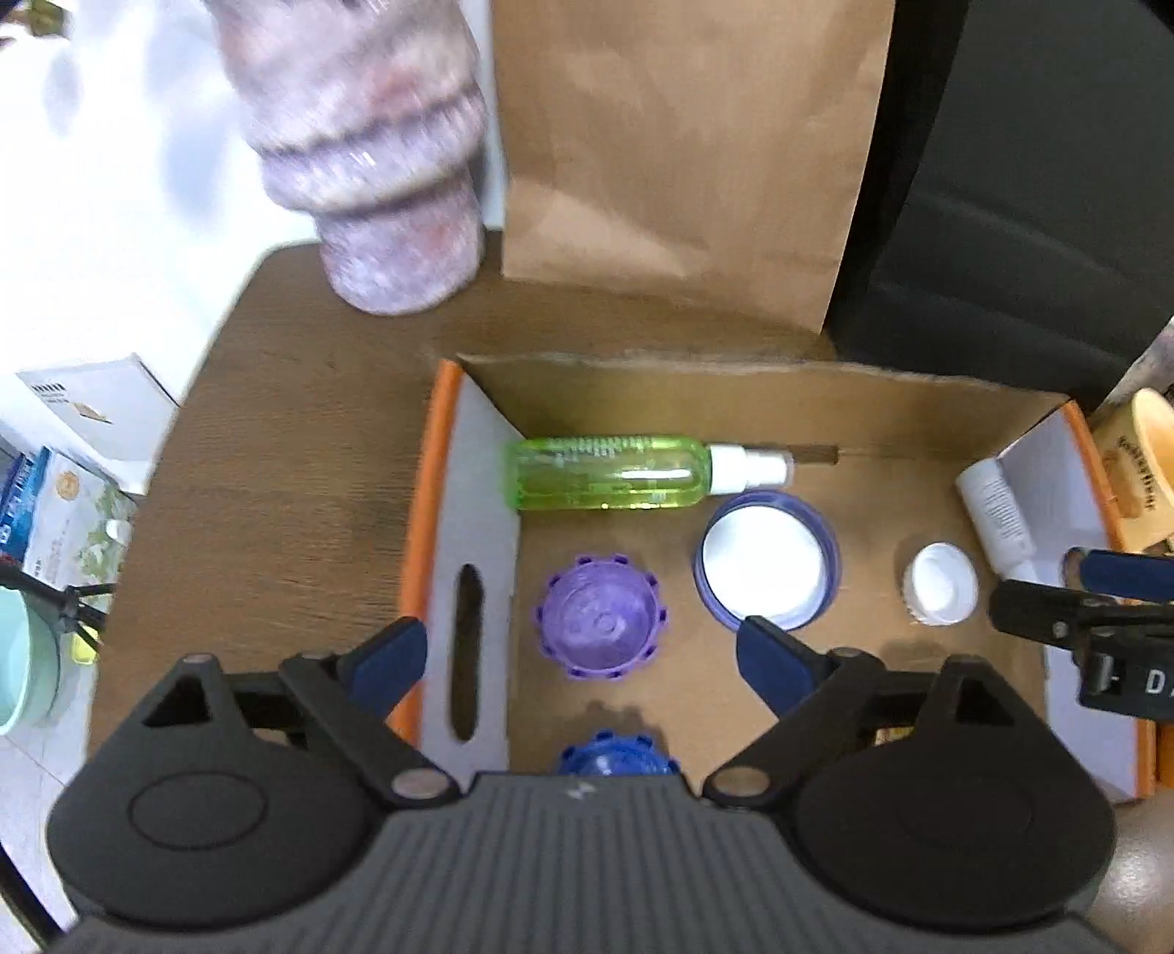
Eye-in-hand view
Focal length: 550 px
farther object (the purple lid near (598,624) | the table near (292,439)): the table
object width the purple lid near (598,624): 5.4 centimeters
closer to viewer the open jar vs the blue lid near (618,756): the blue lid
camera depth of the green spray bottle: 24.1 centimeters
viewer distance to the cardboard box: 23.7 centimeters
